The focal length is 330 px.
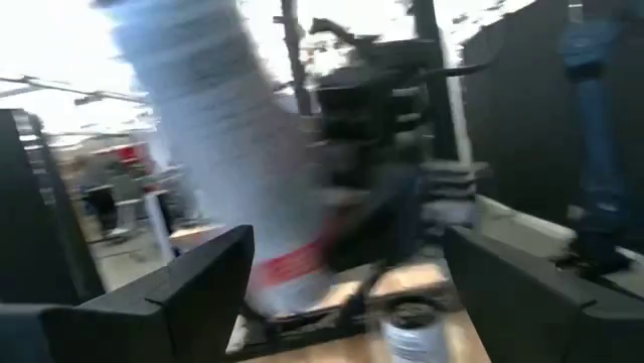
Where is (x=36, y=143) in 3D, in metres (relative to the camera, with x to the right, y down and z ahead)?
(-2.146, -0.303, 2.403)

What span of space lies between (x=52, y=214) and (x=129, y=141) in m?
1.913

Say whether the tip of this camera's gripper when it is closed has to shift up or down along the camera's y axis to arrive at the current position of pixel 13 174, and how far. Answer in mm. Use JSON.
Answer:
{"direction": "up", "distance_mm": 82}

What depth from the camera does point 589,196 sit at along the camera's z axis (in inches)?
21.51

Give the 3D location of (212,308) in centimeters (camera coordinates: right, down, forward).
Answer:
(-2.6, 2.9, 7.7)

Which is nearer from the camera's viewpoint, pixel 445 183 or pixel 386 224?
pixel 386 224

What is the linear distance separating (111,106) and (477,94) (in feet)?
13.198

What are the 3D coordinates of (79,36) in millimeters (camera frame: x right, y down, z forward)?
(-2747, -1656, 3621)

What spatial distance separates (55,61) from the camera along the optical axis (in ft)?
11.863

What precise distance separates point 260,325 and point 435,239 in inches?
17.52

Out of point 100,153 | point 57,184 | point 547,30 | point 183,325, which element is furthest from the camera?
point 100,153

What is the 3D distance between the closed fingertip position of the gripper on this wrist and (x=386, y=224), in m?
0.076

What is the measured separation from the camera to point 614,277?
0.546 meters

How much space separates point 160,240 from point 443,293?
10.396ft

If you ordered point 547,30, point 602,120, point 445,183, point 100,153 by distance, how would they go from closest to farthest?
1. point 445,183
2. point 602,120
3. point 547,30
4. point 100,153

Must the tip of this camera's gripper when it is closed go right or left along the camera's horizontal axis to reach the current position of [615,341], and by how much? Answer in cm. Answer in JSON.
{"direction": "right", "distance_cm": 3.6}

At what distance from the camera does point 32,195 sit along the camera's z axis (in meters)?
2.238

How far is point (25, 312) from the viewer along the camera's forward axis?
0.114ft

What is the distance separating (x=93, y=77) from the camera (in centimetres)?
375.5

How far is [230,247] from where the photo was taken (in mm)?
87

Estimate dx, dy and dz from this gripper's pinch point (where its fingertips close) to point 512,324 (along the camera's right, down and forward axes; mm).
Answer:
(34, 13, -35)

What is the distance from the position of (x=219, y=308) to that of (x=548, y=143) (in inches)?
101.25

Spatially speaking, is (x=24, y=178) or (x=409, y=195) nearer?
(x=409, y=195)

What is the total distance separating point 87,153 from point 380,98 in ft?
15.628

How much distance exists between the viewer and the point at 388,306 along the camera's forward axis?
565 mm

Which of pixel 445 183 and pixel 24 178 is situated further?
pixel 24 178

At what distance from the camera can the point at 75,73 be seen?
12.138 feet
